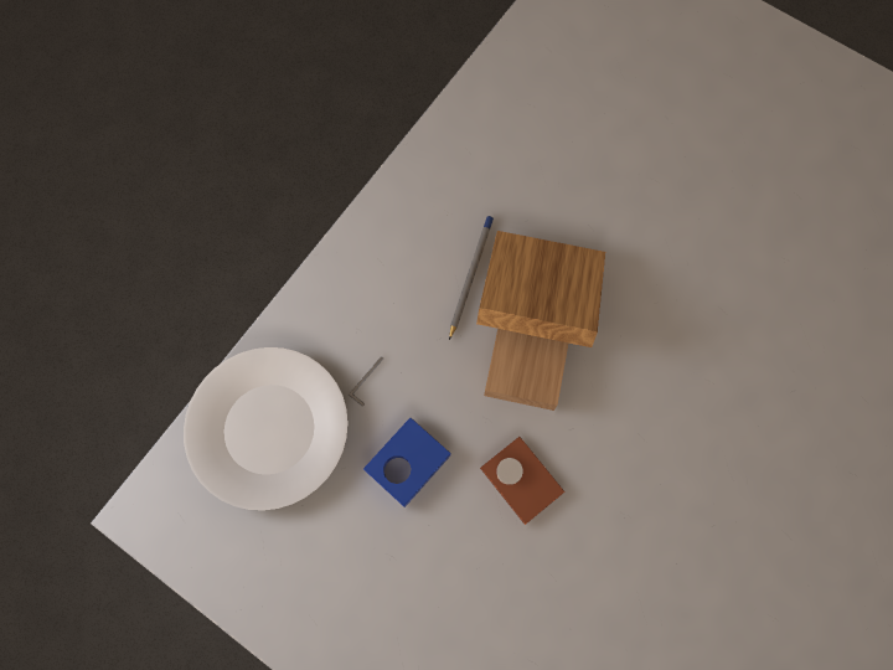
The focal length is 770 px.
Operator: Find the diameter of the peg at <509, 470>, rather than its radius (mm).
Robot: 23
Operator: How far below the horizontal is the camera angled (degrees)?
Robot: 74
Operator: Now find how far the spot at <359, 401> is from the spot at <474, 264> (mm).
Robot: 175
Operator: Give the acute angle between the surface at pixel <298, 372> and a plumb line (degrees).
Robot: 66
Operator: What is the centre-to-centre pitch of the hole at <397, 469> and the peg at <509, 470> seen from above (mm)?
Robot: 102
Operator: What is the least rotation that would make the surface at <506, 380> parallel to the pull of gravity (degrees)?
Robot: 90
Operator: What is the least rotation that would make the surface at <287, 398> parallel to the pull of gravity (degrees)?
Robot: 90
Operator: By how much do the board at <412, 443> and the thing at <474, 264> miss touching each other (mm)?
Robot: 85
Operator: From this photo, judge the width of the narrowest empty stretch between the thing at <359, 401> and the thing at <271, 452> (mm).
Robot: 16
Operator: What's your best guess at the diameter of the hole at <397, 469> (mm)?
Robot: 25
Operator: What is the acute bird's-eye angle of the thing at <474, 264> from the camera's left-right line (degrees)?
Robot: 72
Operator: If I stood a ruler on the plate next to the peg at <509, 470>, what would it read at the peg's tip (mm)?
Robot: 8
